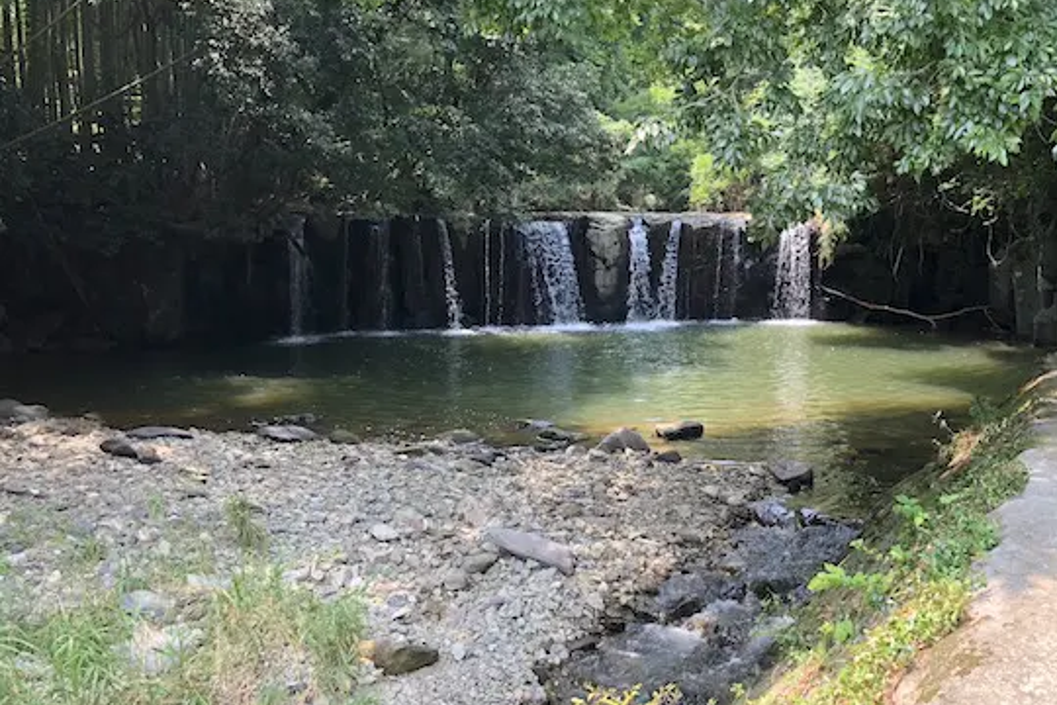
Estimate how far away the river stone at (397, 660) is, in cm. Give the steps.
Opposite edges: (364, 655), (439, 655)
Physical size ≈ 35.1 cm
Size in pixels = 439 − 364 = 75 px
Focal length ≈ 1060 px
Distance = focal length × physical size ÷ size in pixels = 1060 × 35.1 ÷ 75 = 496.1 cm
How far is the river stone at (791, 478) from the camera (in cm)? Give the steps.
Opposite edges: (768, 471), (814, 471)
Physical size ≈ 38.6 cm
Size in pixels = 814 − 768 = 46 px
Distance = focal length × physical size ÷ size in pixels = 1060 × 38.6 ÷ 46 = 889.5 cm
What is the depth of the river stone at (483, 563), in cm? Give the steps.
Opposite edges: (461, 567), (500, 556)
Physical size ≈ 24.0 cm
Size in pixels = √((500 − 461)² + (567 − 556)²) = 41 px
Distance = focal length × physical size ÷ size in pixels = 1060 × 24.0 ÷ 41 = 620.5 cm
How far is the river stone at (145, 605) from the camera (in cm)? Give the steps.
Opposite edges: (122, 600), (173, 610)
Physical size ≈ 24.9 cm
Size in pixels = √((173 − 122)² + (610 − 600)²) = 52 px
Distance = focal length × physical size ÷ size in pixels = 1060 × 24.9 ÷ 52 = 507.6 cm
